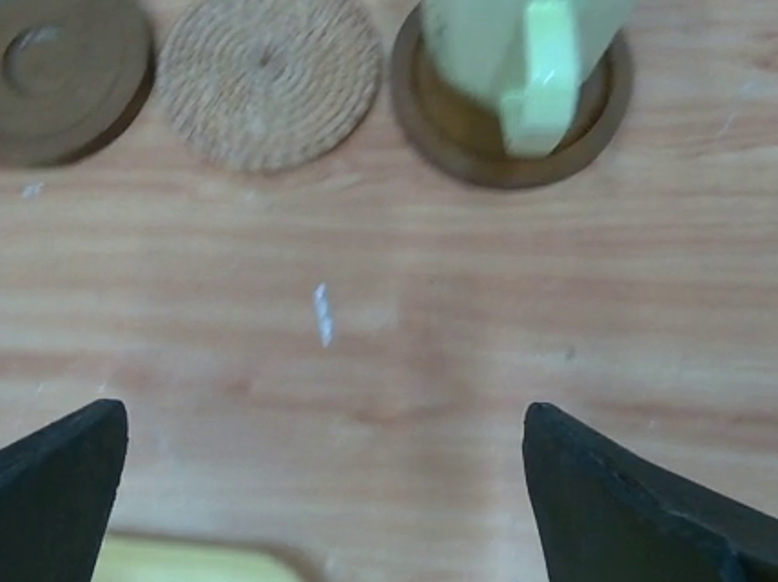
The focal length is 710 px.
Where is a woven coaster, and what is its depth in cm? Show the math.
Position in the image: (271, 66)
Edge pixels: (179, 133), (363, 11)
Size in the image = √((363 − 179)² + (133 − 11)²) = 221 px
Real size ≈ 10.6 cm
Depth = focal length × real size ÷ size in the image = 710 × 10.6 ÷ 221 = 34.1 cm
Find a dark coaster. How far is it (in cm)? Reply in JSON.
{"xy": [44, 57], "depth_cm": 34.5}
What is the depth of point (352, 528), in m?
0.292
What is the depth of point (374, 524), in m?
0.291
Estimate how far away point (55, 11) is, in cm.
34.8
